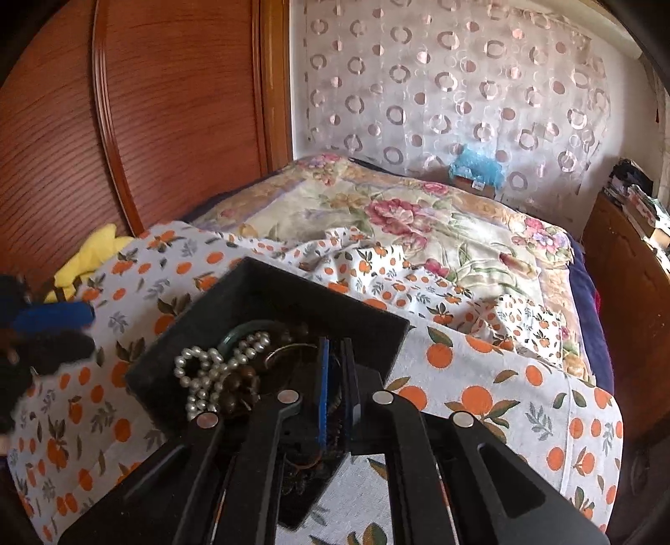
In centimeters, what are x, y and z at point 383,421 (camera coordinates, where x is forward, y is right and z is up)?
(7.2, 1.6, -4.3)

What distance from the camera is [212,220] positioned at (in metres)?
0.745

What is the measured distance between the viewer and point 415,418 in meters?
0.067

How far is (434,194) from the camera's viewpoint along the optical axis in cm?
102.4

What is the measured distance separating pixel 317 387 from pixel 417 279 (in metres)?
0.599

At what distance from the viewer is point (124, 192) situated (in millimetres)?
580

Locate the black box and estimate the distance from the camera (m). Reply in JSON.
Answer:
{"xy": [268, 294], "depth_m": 0.186}

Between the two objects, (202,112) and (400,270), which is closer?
(400,270)

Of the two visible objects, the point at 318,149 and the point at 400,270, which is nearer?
the point at 400,270

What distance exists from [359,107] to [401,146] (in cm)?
43.6

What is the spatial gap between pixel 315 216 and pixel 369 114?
1.259 metres

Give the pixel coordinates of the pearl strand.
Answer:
(210,377)

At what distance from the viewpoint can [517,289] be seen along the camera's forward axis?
628mm

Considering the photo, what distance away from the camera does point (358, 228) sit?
828 millimetres

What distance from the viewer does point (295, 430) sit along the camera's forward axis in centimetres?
6.8

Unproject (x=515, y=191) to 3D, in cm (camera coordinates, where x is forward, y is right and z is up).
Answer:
(138.5, 126.6, 63.6)

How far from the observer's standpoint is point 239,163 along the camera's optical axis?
3.305ft

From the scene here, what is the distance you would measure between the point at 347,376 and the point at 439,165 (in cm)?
190.9

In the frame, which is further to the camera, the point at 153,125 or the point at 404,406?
the point at 153,125
